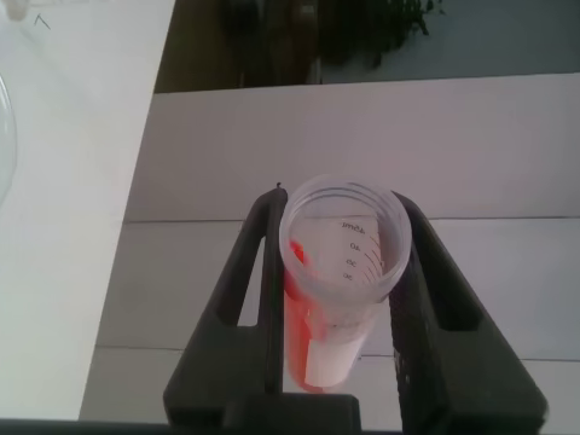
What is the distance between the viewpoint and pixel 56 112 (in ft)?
0.96

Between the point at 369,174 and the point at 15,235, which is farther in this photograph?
the point at 369,174

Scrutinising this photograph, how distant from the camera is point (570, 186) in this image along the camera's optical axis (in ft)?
3.58

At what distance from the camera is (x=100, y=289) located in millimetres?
334

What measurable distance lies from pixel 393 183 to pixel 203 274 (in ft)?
2.05

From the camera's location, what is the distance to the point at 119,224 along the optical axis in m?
0.36

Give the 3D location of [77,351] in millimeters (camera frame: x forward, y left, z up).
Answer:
(307, 165, -104)

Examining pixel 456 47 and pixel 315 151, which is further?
pixel 456 47

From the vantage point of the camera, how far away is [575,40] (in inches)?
132.35

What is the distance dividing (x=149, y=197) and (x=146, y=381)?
0.56 meters

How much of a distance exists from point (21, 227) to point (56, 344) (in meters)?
0.09

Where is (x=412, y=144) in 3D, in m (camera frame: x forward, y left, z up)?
(1.109, -0.350, 0.208)

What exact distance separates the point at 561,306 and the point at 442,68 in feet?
10.02

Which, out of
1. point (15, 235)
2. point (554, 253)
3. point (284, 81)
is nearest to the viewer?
point (15, 235)

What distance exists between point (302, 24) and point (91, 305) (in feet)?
11.13

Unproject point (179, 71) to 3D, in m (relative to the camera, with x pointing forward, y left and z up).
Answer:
(2.389, 0.665, 0.878)

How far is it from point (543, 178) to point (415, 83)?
45.6cm

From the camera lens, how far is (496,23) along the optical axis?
11.853 feet

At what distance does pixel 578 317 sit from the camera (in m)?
1.01

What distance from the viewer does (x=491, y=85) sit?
3.424ft

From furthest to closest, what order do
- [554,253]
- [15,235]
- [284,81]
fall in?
1. [284,81]
2. [554,253]
3. [15,235]

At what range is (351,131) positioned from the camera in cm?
112.8

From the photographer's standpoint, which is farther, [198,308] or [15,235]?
[198,308]
